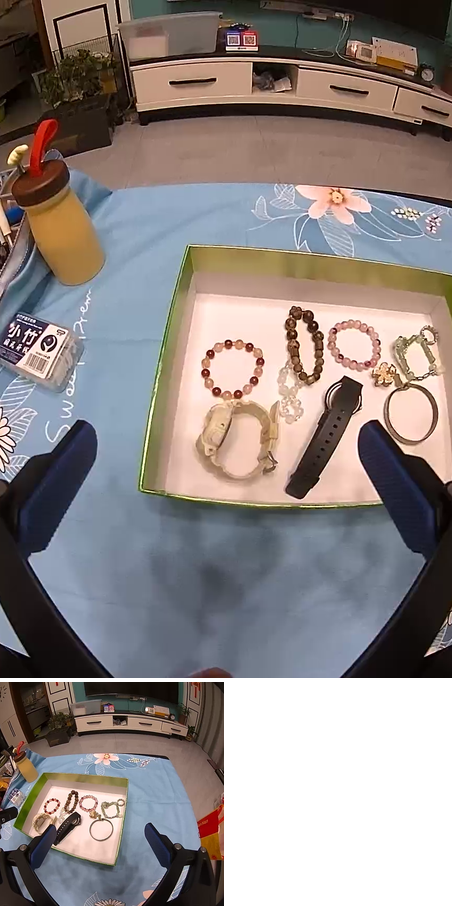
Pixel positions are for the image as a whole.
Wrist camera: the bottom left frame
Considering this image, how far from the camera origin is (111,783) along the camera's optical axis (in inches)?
11.57

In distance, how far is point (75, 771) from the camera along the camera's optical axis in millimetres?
404

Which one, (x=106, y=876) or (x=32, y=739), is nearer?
(x=106, y=876)

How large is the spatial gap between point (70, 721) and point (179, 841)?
2050 millimetres

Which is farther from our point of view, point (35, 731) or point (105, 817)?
point (35, 731)

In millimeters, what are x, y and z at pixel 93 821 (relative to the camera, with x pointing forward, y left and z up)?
(279, 49, -74)

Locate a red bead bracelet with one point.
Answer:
(52, 805)

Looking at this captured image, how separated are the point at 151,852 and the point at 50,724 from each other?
2170mm

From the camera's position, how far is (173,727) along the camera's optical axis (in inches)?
54.46

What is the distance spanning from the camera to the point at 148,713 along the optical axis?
4.502 feet

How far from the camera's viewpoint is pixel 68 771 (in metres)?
0.405

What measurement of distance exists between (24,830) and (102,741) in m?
1.543

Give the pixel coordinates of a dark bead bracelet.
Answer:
(72,803)

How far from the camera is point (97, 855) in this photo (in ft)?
0.730

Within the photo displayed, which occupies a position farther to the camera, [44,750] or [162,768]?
[44,750]

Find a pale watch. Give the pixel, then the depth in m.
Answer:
(41, 820), 0.253 m

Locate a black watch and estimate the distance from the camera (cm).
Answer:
(68,827), 24.8 cm

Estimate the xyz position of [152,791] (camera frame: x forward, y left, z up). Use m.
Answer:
(0.339, -0.137, 0.010)

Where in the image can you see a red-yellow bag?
[215, 830]

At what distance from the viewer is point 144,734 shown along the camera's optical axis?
1.634 meters

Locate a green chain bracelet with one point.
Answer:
[111, 809]

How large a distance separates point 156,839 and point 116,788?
23.1 centimetres

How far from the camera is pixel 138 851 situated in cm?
23.0
